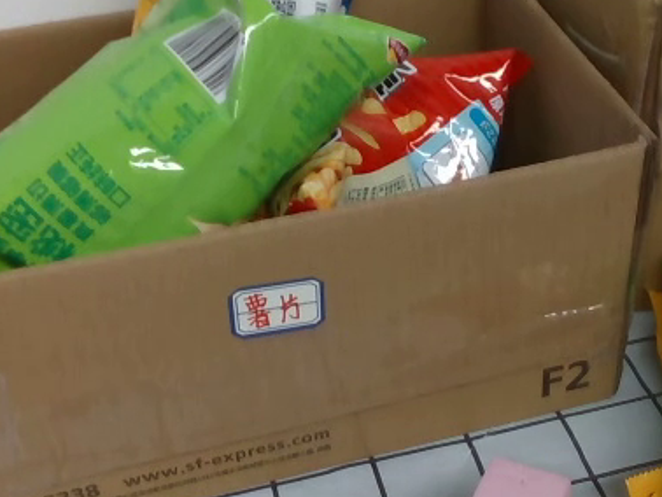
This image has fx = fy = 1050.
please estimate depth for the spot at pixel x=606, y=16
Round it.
The spot at pixel x=606, y=16 sits about 19 inches away.
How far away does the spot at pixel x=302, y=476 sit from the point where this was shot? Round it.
The depth is 20 inches.
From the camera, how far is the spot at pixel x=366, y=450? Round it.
Depth: 20 inches.
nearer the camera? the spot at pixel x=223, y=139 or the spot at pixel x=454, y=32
It's the spot at pixel x=223, y=139.
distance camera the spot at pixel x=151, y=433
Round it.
I'd say 18 inches.
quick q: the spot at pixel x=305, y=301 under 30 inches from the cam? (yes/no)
yes
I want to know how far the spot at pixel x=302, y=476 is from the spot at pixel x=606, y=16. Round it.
About 10 inches, straight-line.
